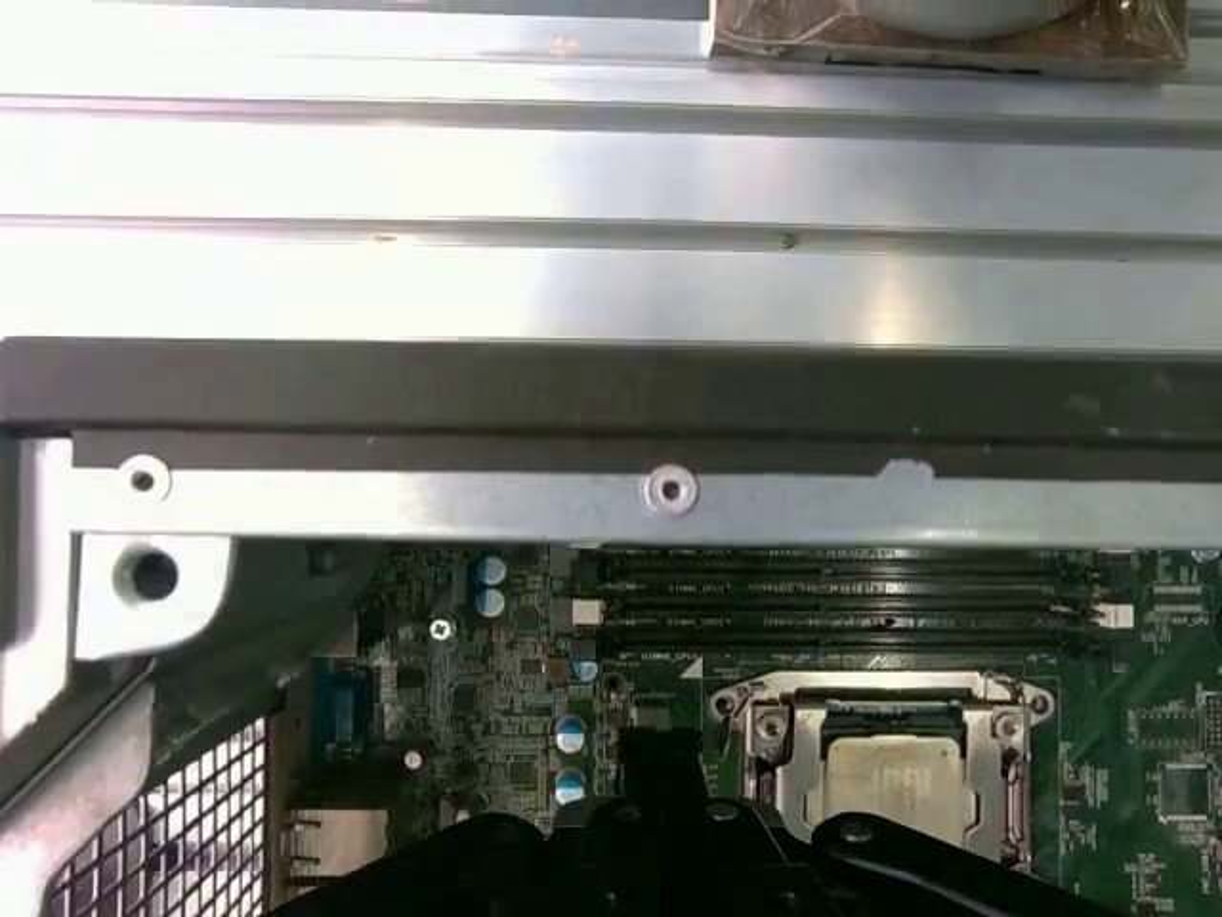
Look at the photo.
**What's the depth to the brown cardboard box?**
25.0 cm

